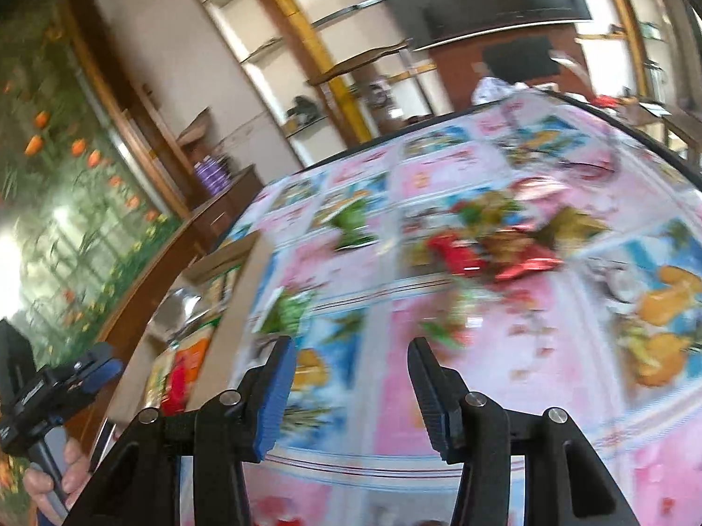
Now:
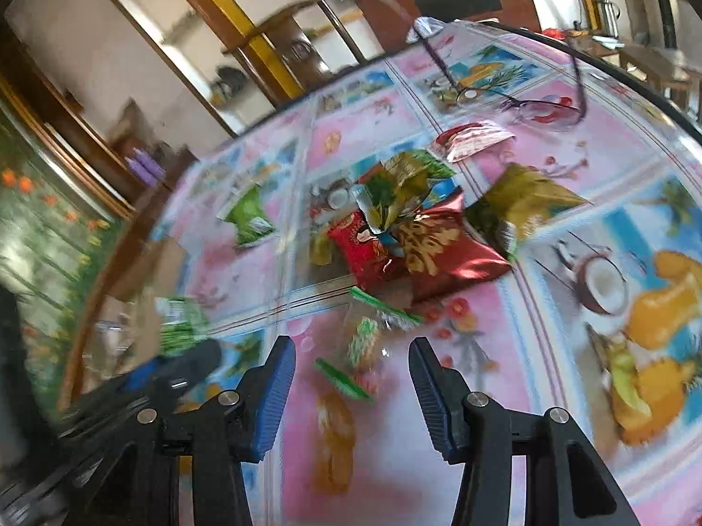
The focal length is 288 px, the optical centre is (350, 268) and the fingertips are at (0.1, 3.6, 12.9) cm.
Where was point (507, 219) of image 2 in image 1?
[558, 238]
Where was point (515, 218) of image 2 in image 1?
[564, 238]
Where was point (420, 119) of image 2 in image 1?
[495, 171]
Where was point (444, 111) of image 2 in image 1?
[513, 166]
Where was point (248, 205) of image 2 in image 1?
[352, 216]
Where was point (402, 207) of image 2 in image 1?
[486, 228]
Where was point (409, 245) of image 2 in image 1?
[496, 247]
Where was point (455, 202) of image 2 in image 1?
[525, 225]
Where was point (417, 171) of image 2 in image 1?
[499, 204]
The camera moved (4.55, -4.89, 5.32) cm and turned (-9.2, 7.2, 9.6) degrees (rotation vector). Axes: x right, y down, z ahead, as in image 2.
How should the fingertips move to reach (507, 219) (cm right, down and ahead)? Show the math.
Match in image 1: (558, 238)
Lens distortion: too large to triangulate
Depth by eye ≈ 12.0 cm
Right of the camera ≈ 7.4 cm
Down from the camera ≈ -2.3 cm
From the fingertips = (right, down, depth) - fingertips = (7.4, -2.3, 12.0) - (0.1, 3.6, 12.9) = (7.3, -5.9, -0.9) cm
Between the fingers? no
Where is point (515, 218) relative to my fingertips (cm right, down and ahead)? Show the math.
Match in image 1: (564, 238)
Lens distortion: too large to triangulate
Depth by eye ≈ 11.9 cm
Right of the camera ≈ 7.8 cm
Down from the camera ≈ -2.4 cm
From the fingertips = (right, down, depth) - fingertips = (7.8, -2.4, 11.9) - (0.1, 3.6, 12.9) = (7.7, -6.0, -1.0) cm
Between the fingers? no
